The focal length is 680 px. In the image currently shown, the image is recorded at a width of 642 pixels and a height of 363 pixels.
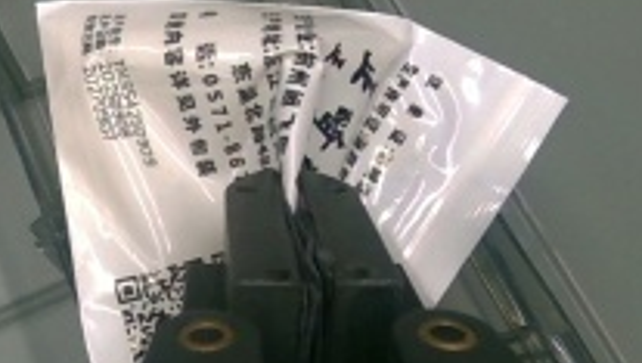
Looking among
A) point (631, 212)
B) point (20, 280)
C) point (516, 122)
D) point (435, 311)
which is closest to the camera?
point (435, 311)

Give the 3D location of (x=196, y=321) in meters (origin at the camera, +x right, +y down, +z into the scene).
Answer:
(-0.013, 0.015, 0.072)

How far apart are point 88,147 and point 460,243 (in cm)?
5.3

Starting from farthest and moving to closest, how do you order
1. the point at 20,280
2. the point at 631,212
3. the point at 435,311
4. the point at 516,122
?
the point at 631,212 > the point at 20,280 > the point at 516,122 > the point at 435,311

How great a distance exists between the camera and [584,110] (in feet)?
0.570

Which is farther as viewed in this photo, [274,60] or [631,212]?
[631,212]

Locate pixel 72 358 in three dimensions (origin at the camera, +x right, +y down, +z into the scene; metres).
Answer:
(-0.052, 0.037, 0.135)

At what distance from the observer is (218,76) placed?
0.298ft

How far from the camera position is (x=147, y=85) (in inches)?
3.53

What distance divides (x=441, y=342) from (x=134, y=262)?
0.138 feet

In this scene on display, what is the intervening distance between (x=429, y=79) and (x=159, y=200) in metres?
0.040

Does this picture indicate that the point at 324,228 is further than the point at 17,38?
No

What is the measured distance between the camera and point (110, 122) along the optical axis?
0.089 m

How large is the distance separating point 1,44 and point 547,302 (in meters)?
0.132

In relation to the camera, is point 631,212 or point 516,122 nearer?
point 516,122

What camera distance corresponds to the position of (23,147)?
148 mm

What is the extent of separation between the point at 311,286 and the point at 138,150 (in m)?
0.031

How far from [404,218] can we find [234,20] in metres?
0.037

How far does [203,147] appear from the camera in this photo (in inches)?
3.56

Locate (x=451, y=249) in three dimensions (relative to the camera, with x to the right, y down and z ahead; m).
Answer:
(0.018, 0.009, 0.097)

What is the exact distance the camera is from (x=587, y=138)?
171 millimetres

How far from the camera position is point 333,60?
0.094 meters

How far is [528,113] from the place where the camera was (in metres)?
0.095
